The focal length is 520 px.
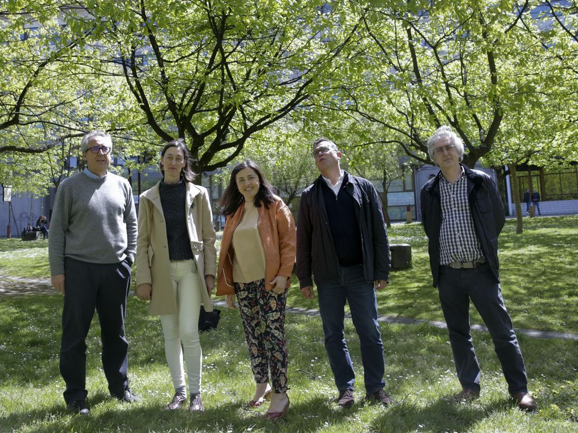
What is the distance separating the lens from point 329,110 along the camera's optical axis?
34.6 feet

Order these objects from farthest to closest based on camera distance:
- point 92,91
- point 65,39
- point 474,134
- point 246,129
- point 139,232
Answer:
1. point 474,134
2. point 92,91
3. point 246,129
4. point 65,39
5. point 139,232

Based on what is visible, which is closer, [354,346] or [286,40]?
[354,346]

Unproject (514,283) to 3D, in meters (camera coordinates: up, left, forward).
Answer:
(-1.32, -4.43, 10.39)

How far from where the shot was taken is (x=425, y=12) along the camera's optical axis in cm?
1240

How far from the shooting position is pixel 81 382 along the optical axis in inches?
159

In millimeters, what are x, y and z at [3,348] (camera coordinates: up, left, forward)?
(-1639, 3544, 6400)

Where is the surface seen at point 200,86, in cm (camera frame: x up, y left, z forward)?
(220, 149, 881)

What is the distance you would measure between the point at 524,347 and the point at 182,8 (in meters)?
6.67

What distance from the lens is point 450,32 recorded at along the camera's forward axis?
11.1 metres

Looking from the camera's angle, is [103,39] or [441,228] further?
[103,39]

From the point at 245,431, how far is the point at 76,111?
1618 centimetres

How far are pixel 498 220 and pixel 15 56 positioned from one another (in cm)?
1248

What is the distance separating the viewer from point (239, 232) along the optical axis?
159 inches

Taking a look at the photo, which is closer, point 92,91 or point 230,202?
point 230,202

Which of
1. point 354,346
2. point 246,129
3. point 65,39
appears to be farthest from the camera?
point 246,129

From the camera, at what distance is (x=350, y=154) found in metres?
10.9

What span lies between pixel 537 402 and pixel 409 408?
102 centimetres

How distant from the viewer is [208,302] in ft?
13.3

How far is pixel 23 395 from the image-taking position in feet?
14.7

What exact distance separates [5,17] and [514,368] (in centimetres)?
1547

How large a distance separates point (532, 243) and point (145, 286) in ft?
50.8

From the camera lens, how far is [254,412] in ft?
12.9
